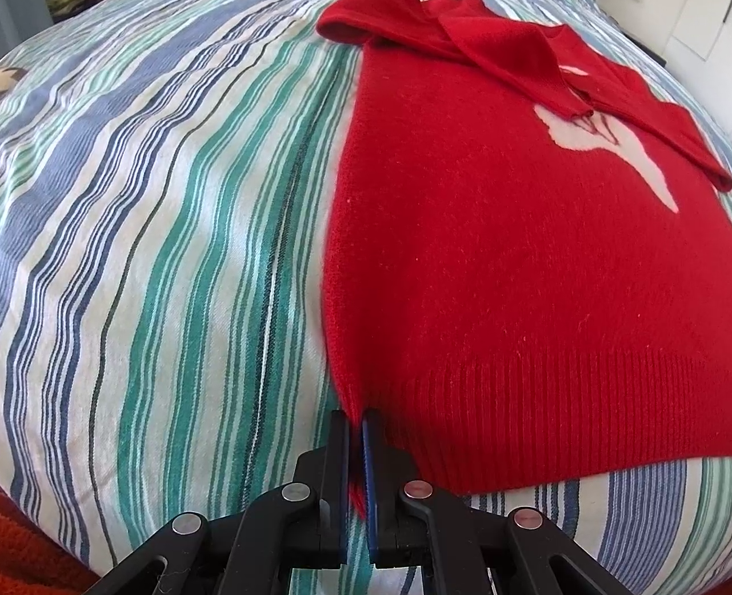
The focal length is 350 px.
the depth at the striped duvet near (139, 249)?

around 0.120 metres

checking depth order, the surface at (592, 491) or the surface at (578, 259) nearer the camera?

the surface at (592, 491)

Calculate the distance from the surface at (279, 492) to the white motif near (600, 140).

around 0.268 metres

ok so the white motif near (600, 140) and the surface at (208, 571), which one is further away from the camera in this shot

the white motif near (600, 140)

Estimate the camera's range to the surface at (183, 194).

around 0.134 metres

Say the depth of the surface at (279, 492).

around 0.070 metres

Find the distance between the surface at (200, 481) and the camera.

around 0.091 metres

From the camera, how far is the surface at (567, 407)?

around 0.106 metres

